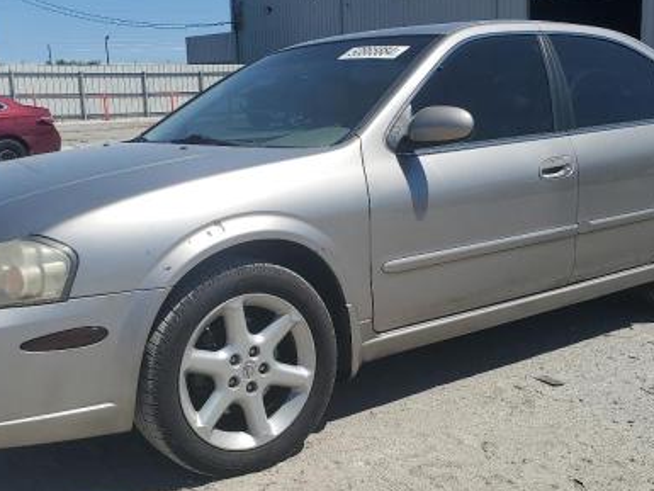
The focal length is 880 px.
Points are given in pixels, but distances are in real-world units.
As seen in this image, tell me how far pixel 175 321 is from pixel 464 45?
1.94 metres

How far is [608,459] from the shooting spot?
10.5 feet

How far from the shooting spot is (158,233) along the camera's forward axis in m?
2.85

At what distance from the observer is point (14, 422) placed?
2.67 metres

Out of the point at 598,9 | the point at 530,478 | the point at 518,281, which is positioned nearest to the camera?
the point at 530,478

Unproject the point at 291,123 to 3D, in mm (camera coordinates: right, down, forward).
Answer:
(-153, -524, 3785)

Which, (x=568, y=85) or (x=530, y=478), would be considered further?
(x=568, y=85)

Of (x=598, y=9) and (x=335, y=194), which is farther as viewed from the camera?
(x=598, y=9)

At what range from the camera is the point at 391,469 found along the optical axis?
3.14 metres

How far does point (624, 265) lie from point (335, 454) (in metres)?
2.05

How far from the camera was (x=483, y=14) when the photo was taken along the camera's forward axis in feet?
110

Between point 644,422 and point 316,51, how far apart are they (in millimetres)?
2251

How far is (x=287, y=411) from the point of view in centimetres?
321

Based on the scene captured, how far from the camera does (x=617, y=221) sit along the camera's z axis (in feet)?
14.4

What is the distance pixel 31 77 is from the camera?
31.4 m

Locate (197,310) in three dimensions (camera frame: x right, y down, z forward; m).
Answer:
(-0.43, 0.21, 2.90)

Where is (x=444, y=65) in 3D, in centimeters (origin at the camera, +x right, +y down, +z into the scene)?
(50, -78, 383)

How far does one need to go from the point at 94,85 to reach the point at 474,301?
31.3 metres

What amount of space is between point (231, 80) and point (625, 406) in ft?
8.04

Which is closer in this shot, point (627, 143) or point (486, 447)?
point (486, 447)

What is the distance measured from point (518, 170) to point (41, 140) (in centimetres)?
1102

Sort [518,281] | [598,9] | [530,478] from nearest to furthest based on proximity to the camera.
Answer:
1. [530,478]
2. [518,281]
3. [598,9]

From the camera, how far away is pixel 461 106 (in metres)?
3.84
